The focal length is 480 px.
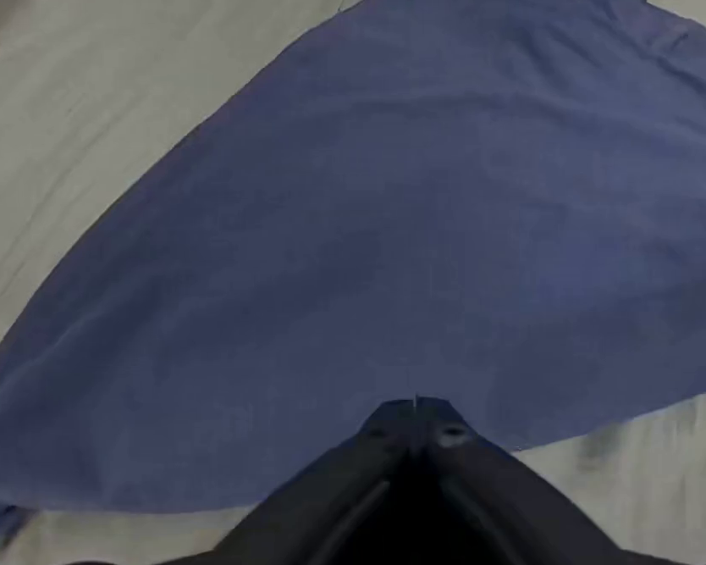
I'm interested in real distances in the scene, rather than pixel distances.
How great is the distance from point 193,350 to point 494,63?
0.247 metres

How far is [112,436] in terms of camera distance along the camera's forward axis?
0.183m

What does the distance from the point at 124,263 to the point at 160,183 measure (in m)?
0.050

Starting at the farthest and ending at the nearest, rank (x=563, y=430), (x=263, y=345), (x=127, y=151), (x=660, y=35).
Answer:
1. (x=660, y=35)
2. (x=127, y=151)
3. (x=263, y=345)
4. (x=563, y=430)

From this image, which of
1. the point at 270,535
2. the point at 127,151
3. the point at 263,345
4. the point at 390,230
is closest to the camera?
the point at 270,535

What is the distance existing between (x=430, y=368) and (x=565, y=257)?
8.5 centimetres

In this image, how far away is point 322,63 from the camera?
0.286m

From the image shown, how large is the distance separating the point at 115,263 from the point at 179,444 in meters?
0.096

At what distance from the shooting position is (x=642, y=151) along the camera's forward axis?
244mm

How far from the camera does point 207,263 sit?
222mm

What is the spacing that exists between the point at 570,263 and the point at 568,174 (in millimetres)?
57

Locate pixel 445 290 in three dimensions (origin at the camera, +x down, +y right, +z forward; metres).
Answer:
(0.004, 0.040, 0.209)

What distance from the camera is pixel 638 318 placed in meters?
0.198

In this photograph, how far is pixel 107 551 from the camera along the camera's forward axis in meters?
0.162

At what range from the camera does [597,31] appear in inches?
11.56

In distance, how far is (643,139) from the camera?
24.7 cm

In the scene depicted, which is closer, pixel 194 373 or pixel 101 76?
pixel 194 373

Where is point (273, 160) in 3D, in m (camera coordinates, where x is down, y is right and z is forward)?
(-0.064, -0.043, 0.249)

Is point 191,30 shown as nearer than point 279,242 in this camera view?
No

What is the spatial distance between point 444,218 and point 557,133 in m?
0.095

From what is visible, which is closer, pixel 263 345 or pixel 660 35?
pixel 263 345

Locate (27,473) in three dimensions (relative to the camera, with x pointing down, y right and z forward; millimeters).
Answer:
(87, -142, 173)

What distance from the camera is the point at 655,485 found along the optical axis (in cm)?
16.3
